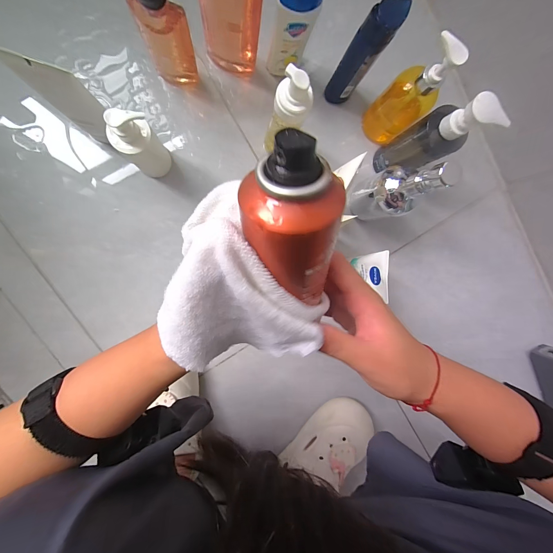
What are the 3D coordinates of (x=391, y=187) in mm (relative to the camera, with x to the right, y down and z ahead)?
(164, -128, 395)

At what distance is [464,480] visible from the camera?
23.1 centimetres

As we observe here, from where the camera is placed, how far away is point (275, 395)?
53.4 centimetres

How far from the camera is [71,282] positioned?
1.503 ft

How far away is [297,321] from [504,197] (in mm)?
602

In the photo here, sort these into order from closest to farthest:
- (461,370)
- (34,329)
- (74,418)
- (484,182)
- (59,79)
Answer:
(74,418), (461,370), (59,79), (34,329), (484,182)

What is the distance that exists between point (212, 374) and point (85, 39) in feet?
1.893

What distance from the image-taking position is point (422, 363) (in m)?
0.208

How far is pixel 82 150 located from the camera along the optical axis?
44.8 cm

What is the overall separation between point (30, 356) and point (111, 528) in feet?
1.543

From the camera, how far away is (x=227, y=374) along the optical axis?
51.5 centimetres

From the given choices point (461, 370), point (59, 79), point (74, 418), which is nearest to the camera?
point (74, 418)

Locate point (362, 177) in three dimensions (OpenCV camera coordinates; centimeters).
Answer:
(15.8, -18.1, 50.6)

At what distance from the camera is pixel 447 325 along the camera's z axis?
569 millimetres

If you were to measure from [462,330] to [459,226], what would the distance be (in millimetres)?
214

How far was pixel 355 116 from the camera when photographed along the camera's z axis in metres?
0.494

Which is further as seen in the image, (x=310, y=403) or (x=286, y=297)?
(x=310, y=403)

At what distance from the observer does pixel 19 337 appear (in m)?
0.451

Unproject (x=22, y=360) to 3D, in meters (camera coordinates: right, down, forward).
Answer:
(-0.416, 0.138, 0.454)

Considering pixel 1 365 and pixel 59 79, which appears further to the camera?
pixel 1 365

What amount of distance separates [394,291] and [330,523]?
0.413m

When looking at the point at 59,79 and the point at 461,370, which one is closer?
the point at 461,370

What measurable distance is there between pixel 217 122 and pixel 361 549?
556 mm
